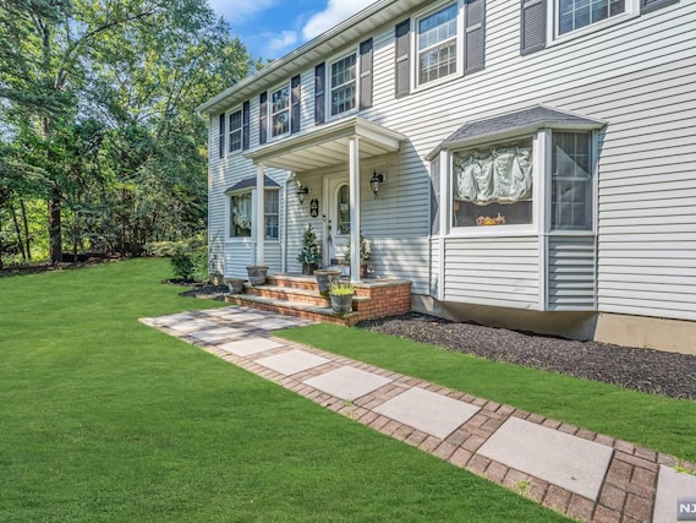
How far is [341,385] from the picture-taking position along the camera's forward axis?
3.61 m

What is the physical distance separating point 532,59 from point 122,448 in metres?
7.22

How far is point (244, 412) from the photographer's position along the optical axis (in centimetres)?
295

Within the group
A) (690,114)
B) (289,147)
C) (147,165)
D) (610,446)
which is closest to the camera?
(610,446)

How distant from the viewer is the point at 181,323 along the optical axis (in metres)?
6.46

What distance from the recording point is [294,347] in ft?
16.2

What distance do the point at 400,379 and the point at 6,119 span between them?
21.1 metres

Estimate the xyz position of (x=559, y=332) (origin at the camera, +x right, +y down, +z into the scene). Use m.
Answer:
(3.26, 1.09, 5.60)

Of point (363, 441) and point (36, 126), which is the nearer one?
point (363, 441)

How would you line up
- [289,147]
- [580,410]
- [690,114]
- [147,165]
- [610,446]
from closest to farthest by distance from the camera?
[610,446], [580,410], [690,114], [289,147], [147,165]

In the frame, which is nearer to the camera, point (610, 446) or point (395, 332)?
point (610, 446)

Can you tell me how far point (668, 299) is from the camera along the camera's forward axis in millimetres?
4749

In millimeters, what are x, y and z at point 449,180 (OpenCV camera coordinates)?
(1737, -1389, 6209)

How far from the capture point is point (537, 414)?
297 centimetres

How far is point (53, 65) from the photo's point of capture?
1531cm

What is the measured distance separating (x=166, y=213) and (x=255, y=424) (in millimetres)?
17291

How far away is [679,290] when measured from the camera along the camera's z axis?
15.3 ft

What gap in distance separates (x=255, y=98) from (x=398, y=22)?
528 cm

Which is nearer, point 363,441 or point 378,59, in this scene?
point 363,441

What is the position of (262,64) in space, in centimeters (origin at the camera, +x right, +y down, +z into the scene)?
(-693, -1587, 2886)

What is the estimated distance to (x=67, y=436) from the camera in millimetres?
2492

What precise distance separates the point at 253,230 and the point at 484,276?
6.34 m

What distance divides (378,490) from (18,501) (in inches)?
73.2
